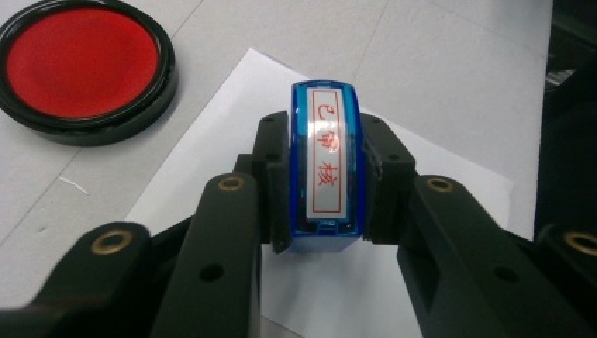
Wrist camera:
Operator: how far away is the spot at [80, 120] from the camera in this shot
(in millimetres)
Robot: approximately 117 mm
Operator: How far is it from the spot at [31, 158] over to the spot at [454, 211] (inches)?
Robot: approximately 5.9 in
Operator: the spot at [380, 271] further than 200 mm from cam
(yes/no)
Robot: no
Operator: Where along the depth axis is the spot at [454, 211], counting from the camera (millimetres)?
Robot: approximately 69 mm
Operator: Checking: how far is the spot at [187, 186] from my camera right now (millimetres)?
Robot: approximately 126 mm
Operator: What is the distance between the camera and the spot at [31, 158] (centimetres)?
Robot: approximately 12.0 cm
